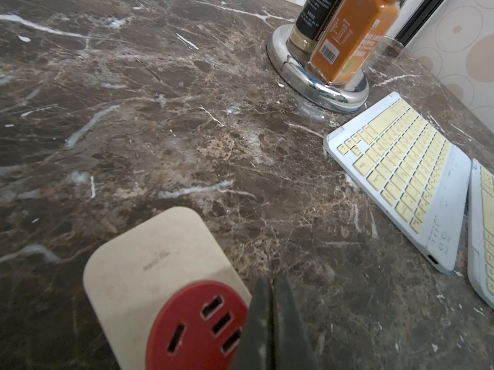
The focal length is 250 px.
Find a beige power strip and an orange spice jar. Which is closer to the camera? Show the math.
Beige power strip: pixel (168, 254), depth: about 9.6 cm
Orange spice jar: pixel (367, 14), depth: about 22.2 cm
Compare the depths: 9.6 < 22.2
Answer: beige power strip
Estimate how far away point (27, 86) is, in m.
0.145
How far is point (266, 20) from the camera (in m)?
0.364
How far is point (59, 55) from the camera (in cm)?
16.9
